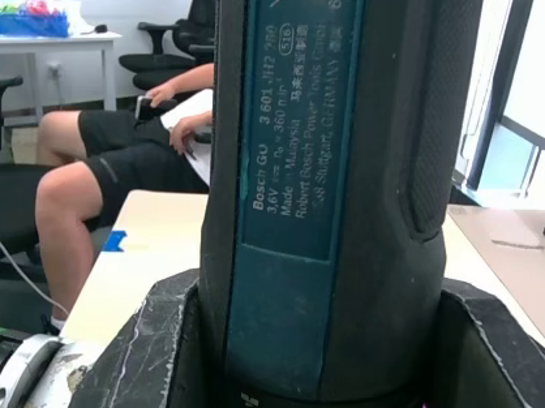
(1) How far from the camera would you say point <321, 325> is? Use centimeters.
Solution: 6.7 centimeters
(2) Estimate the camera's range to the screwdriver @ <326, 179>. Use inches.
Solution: 2.5 inches
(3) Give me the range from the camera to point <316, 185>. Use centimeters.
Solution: 6.3 centimeters
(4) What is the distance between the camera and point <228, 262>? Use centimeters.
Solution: 6.9 centimeters
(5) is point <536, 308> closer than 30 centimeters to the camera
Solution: no
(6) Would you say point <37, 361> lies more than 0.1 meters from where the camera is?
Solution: yes
